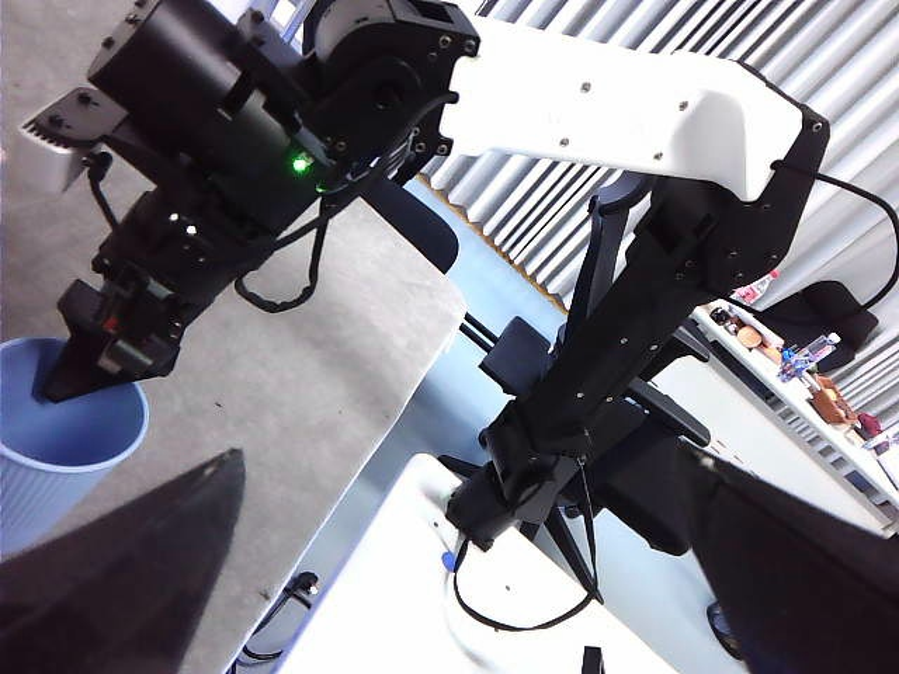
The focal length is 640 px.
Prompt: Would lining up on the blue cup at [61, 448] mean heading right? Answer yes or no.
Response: no

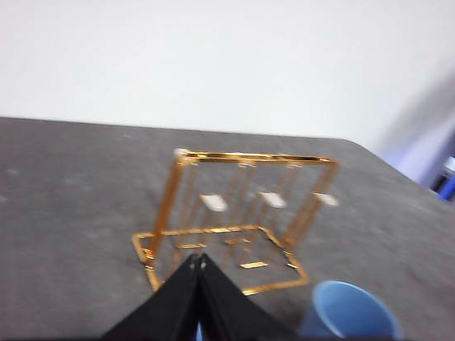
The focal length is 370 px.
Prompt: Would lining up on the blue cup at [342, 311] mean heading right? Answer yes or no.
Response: yes

